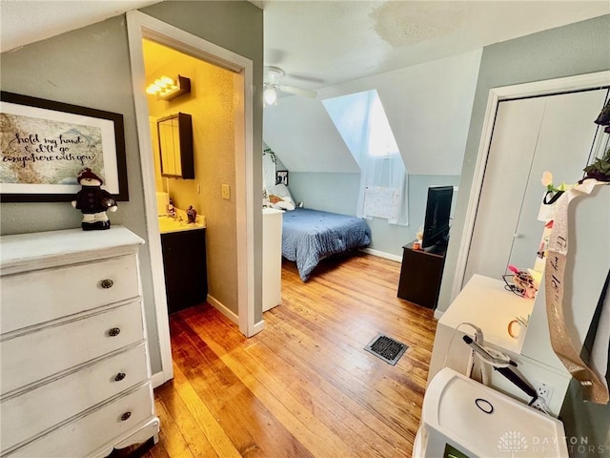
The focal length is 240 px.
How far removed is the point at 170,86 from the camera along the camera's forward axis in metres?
2.37

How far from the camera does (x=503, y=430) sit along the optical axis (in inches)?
32.7

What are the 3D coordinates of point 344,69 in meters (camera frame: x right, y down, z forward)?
(0.42, -1.69, 2.58)

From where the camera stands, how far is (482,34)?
1825 millimetres

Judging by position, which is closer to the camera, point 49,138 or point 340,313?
point 49,138

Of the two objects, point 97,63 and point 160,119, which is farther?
point 160,119

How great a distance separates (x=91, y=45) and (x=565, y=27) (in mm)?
2822

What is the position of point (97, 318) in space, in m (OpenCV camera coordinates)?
(-0.82, 0.35, 0.96)

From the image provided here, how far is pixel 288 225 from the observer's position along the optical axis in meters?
3.55

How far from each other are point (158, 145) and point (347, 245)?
2824 millimetres

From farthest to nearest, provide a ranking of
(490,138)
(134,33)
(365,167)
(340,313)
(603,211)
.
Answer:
(365,167), (340,313), (490,138), (134,33), (603,211)

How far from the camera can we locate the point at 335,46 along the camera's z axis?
209cm

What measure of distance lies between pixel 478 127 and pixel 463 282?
4.54ft

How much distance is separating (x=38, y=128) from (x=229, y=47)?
43.2 inches

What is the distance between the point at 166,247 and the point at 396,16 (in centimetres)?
252

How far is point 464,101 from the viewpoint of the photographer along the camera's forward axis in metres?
2.60

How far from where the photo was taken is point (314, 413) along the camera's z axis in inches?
57.0

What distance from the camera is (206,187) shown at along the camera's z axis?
2340mm

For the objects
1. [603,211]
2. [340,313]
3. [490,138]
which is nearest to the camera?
[603,211]

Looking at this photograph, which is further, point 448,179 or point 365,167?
point 365,167

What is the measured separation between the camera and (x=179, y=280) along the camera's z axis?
2361 mm

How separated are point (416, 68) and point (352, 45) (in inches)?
33.1

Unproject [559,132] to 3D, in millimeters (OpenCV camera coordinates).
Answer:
(1901, -721, 1821)
